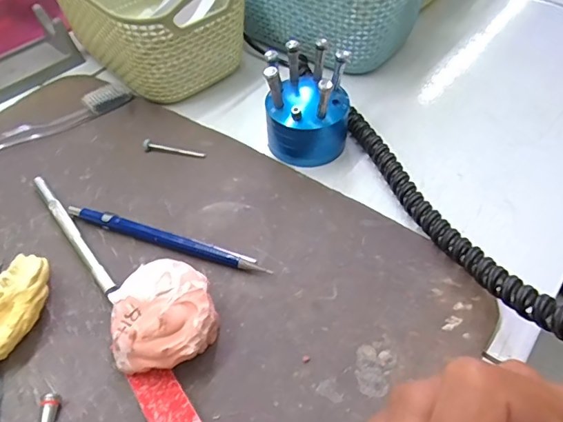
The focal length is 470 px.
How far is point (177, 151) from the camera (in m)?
0.340
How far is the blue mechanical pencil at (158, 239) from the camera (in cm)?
28.8
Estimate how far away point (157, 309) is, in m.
0.230
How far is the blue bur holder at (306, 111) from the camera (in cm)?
32.5
